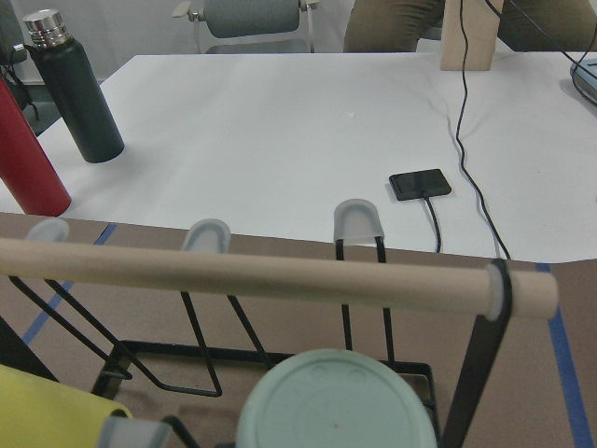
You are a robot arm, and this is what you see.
How far does the black bottle at 76,93 lie from the point of view of this shot?
(A) 651 mm (B) 1284 mm
A
How far does the wooden dowel at 253,274 lie from the point of view of this shot?
(A) 473 mm (B) 859 mm (C) 144 mm (D) 261 mm
C
How far does the red bottle at 28,178 lie from the point of view of this shot?
(A) 180 mm (B) 100 mm (C) 583 mm (D) 324 mm
C
How far does pixel 201,195 lie from the point of view of this shot?
(A) 640 mm (B) 1155 mm
A
How far does pixel 510,119 lie from the point of view of this shot?
(A) 714 mm (B) 1161 mm (C) 439 mm
A
How far does pixel 163,385 lie from the point of view of this shot?
(A) 293 mm (B) 524 mm
A
If you stretched a string from pixel 248,14 straight to pixel 201,195, how long would it be?
(A) 284 mm (B) 872 mm (C) 1529 mm (D) 497 mm
C
Depth of pixel 11,226 from the viewer?
(A) 459 mm (B) 807 mm (C) 261 mm
A
